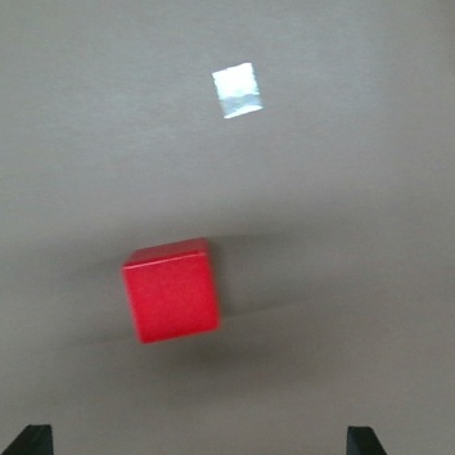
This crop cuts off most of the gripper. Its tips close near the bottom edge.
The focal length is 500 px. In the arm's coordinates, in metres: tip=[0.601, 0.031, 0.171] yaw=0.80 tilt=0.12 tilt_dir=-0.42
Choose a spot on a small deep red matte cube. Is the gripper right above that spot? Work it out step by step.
Small deep red matte cube: at (170, 282)
Where the gripper would land: (205, 311)
Gap right in the image ≈ -0.020 m
Gap up in the image ≈ 0.019 m
Image right, in the arm's axes = (cos(yaw), sin(yaw)) = (cos(0.80), sin(0.80)) = (0.697, 0.717)
Image up, in the arm's axes = (-sin(yaw), cos(yaw)) = (-0.717, 0.697)
Move = gap right × image right + gap up × image up = -0.020 × (0.697, 0.717) + 0.019 × (-0.717, 0.697) = (-0.028, -0.001) m
Goal = tip + move = (0.601, 0.031) + (-0.028, -0.001) = (0.573, 0.030) m
Distance to move = √((-0.028)² + (-0.001)²) = 0.028 m
Lined up (within 0.02 m)? 0.028 ≥ 0.02, so no
